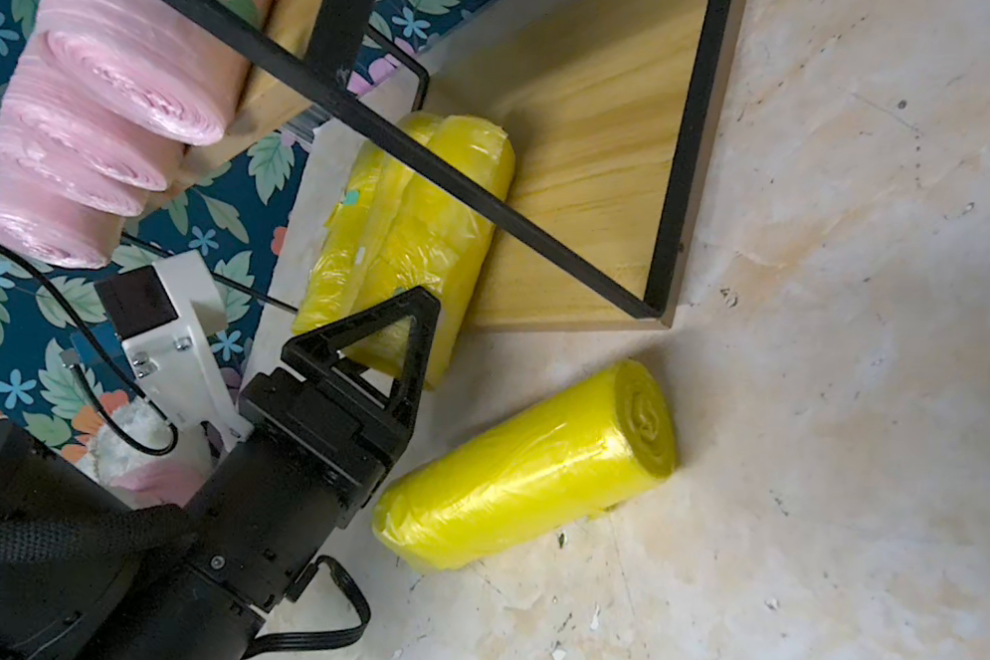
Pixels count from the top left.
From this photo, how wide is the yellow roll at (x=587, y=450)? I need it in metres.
0.046 m
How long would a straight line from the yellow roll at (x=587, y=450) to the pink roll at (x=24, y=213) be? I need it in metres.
0.252 m
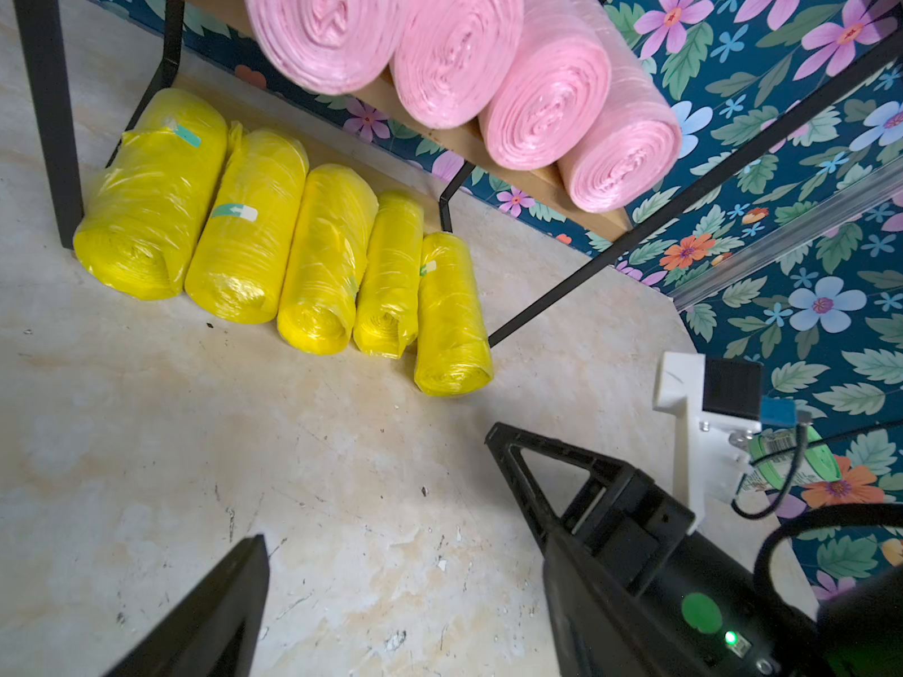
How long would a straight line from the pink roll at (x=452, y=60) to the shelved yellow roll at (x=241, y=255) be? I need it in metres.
0.157 m
